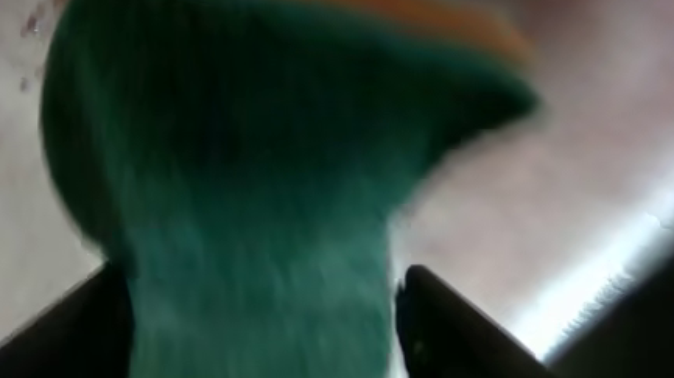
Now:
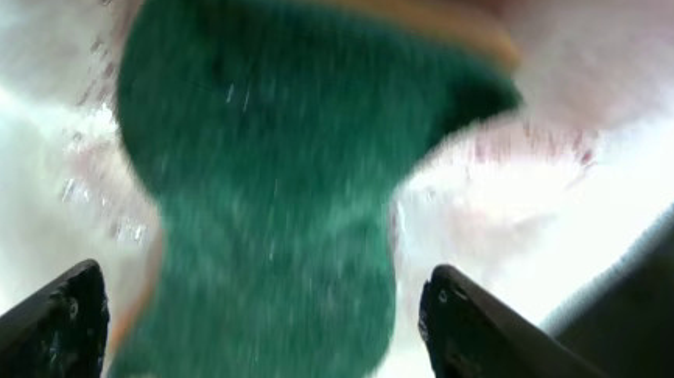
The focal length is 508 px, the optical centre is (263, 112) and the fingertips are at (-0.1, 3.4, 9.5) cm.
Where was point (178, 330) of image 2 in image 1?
out of view
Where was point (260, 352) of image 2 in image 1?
out of view
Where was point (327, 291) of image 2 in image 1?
[317, 335]
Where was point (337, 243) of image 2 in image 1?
[326, 281]
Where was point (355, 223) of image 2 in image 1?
[347, 257]
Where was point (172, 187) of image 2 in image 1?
[117, 227]
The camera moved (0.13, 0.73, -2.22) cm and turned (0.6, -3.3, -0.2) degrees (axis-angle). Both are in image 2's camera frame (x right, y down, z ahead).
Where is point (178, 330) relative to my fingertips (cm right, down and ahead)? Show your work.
Same point in image 1: out of view, so can't triangulate
Depth by eye ≈ 13.8 cm
Right of the camera = (x − centre x) × depth / focal length = (178 − 263) × 13.8 / 508 = -2.3 cm
Down from the camera = (y − centre y) × depth / focal length = (330 − 112) × 13.8 / 508 = 5.9 cm
Offset = (right, down, depth) − fingertips = (-2.3, 5.9, 13.8) − (-0.1, 3.4, 9.5) = (-2.2, 2.5, 4.3) cm
Between the fingers? no
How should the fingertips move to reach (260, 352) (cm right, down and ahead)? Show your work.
Same point in image 1: out of view, so can't triangulate
Depth by eye ≈ 14.0 cm
Right of the camera = (x − centre x) × depth / focal length = (260 − 263) × 14.0 / 508 = -0.1 cm
Down from the camera = (y − centre y) × depth / focal length = (352 − 112) × 14.0 / 508 = 6.6 cm
Offset = (right, down, depth) − fingertips = (-0.1, 6.6, 14.0) − (-0.1, 3.4, 9.5) = (0.0, 3.2, 4.5) cm
Between the fingers? no
